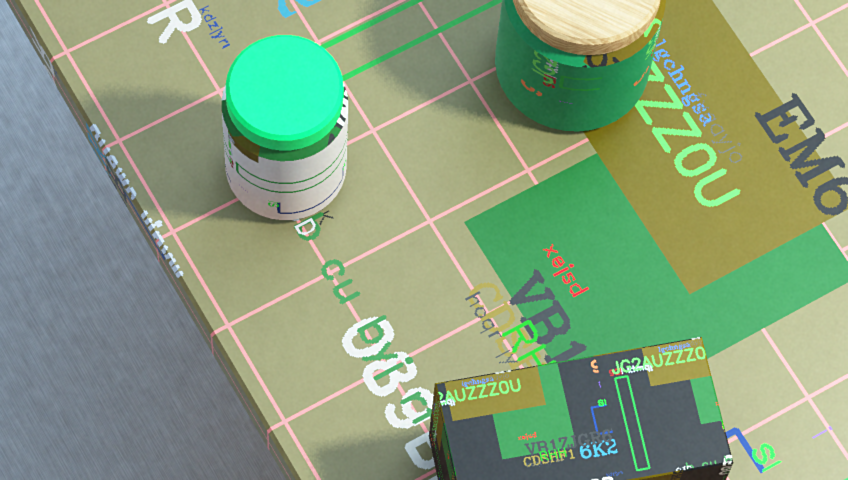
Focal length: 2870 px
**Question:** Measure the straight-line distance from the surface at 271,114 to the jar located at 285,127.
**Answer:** The distance is about 0.01 metres.

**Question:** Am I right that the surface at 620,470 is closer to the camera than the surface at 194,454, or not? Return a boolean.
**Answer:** true

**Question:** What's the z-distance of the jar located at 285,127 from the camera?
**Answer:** 1.35 metres from the camera.

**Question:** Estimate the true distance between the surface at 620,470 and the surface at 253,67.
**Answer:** Straight line: 0.26 metres.

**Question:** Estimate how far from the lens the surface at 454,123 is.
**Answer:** About 1.46 metres.

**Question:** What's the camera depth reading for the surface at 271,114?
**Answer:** The surface at 271,114 sits about 1.35 metres away.

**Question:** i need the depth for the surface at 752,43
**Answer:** Roughly 1.49 metres.

